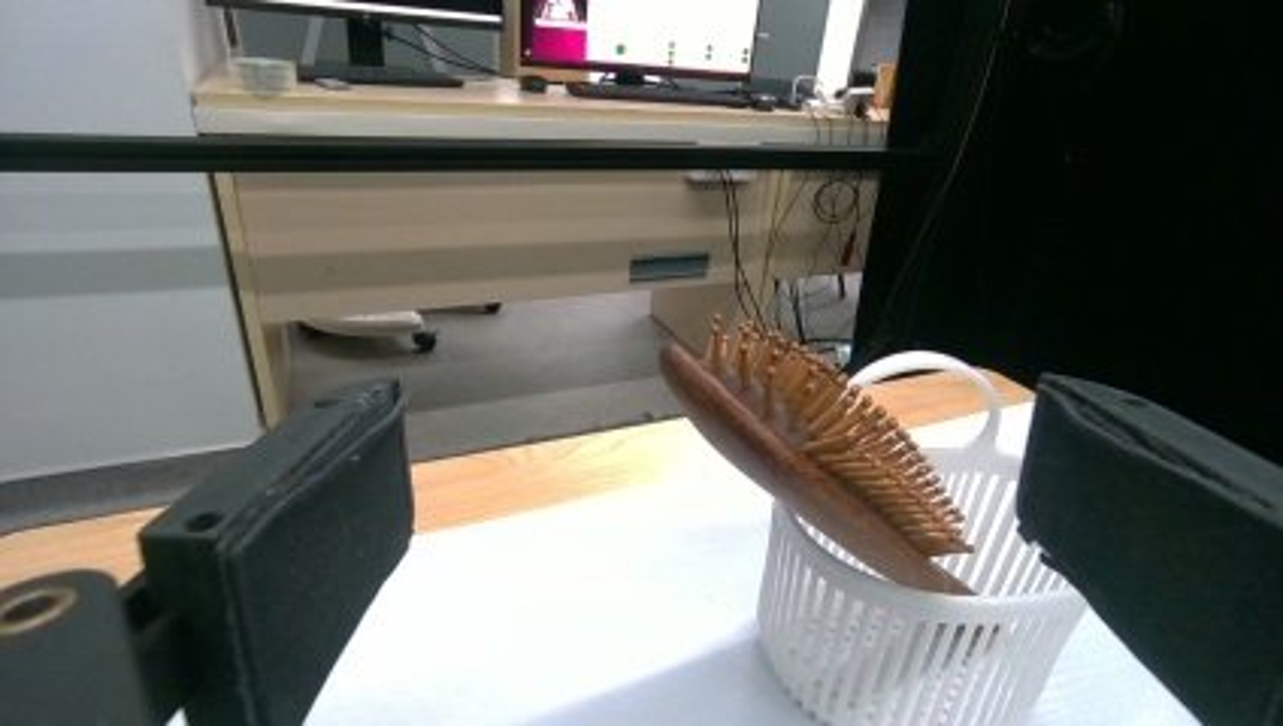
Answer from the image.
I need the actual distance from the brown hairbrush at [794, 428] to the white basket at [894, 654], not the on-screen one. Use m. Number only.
0.118
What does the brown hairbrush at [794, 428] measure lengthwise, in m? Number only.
0.107
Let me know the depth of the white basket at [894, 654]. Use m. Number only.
0.243
